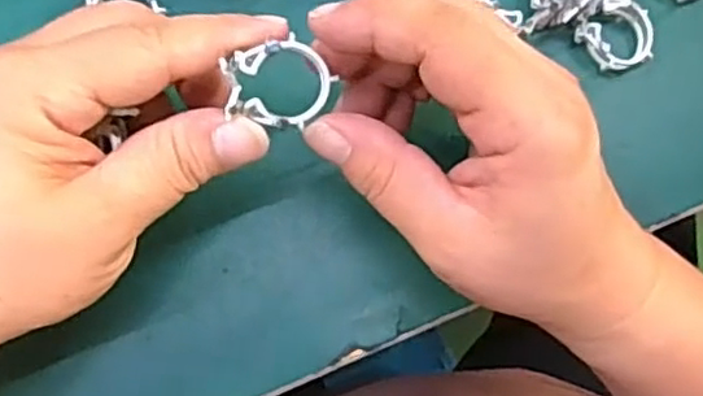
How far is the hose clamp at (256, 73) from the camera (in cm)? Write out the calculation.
Opposite edges: (227, 82), (337, 82)
Physical size ≈ 3.1 cm
Size in the image = 337 − 227 = 110 px
Focal length ≈ 780 px
Distance from the camera = focal length × physical size ÷ size in the image = 780 × 3.1 ÷ 110 = 22.0 cm
